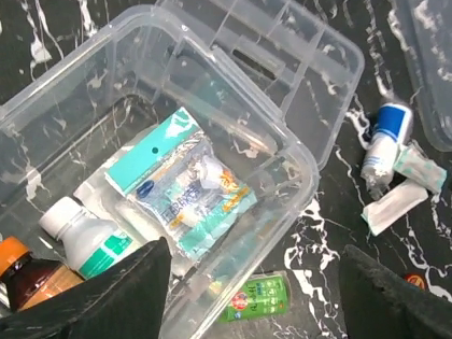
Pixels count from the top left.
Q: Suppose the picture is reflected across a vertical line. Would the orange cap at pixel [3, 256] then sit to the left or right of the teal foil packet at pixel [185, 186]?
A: right
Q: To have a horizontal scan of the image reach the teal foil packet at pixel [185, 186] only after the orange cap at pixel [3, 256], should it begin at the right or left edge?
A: left
